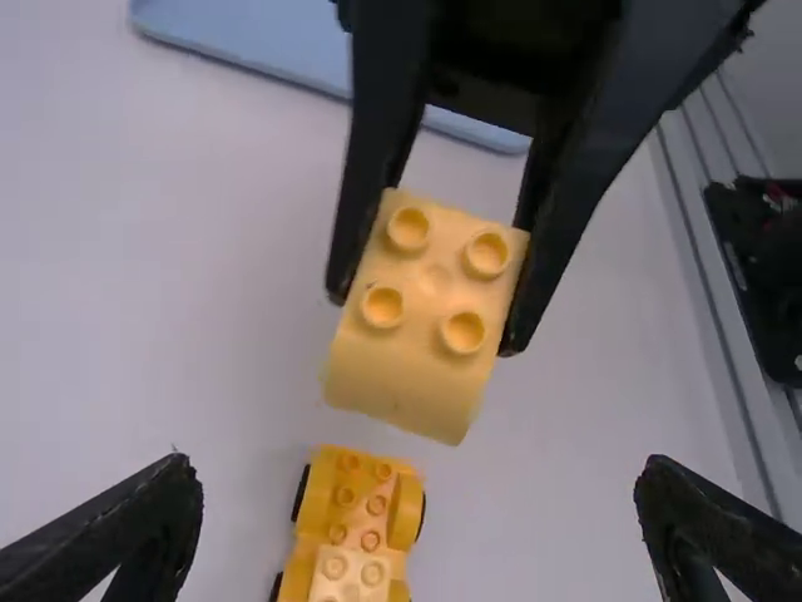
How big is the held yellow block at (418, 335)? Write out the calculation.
Actual span ≈ 4.6 cm
Edges: (389, 422), (461, 211)
Span in the image = sqrt((461 - 389)^2 + (422 - 211)^2) = 223 px
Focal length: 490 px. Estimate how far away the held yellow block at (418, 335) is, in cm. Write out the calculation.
Distance = focal length * actual span / span in the image = 490 * 4.6 / 223 = 10.1 cm
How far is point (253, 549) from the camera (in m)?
0.228
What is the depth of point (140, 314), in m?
0.277
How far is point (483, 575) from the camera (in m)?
0.248
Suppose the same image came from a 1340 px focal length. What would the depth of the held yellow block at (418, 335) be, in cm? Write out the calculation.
Distance = focal length * actual span / span in the image = 1340 * 4.6 / 223 = 27.6 cm
